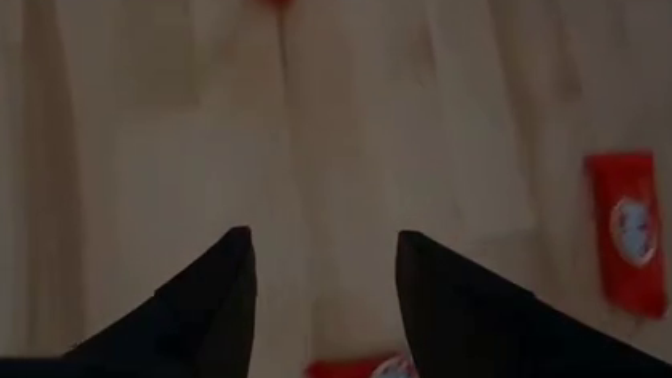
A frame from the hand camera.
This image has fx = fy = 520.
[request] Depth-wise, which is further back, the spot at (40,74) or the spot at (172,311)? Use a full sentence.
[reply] Of the spot at (40,74) and the spot at (172,311), the more remote from the camera is the spot at (40,74).
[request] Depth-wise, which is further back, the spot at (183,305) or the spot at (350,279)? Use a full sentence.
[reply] Of the spot at (183,305) and the spot at (350,279), the more remote from the camera is the spot at (350,279).
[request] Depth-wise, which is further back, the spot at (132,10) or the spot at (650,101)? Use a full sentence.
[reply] Of the spot at (132,10) and the spot at (650,101), the more remote from the camera is the spot at (650,101).
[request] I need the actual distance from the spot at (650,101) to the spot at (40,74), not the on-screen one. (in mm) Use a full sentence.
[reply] Taking depth into account, the spot at (650,101) and the spot at (40,74) are 363 millimetres apart.
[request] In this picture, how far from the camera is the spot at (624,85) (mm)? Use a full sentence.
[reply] The z-distance from the camera to the spot at (624,85) is 340 millimetres.
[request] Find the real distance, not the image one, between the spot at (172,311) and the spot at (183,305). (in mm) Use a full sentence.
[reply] The direct distance between the spot at (172,311) and the spot at (183,305) works out to 2 millimetres.
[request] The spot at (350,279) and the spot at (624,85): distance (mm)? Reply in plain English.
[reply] Straight-line distance, the spot at (350,279) to the spot at (624,85): 216 millimetres.
